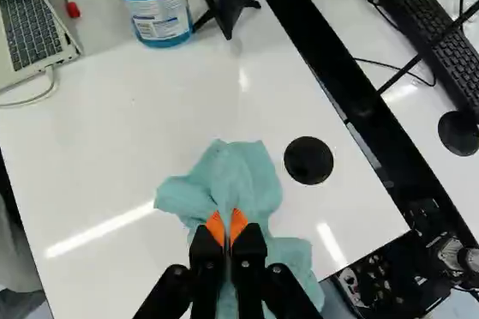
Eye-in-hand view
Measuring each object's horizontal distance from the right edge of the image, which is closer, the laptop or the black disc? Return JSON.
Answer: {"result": "the black disc"}
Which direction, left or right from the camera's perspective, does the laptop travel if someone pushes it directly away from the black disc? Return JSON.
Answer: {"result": "left"}
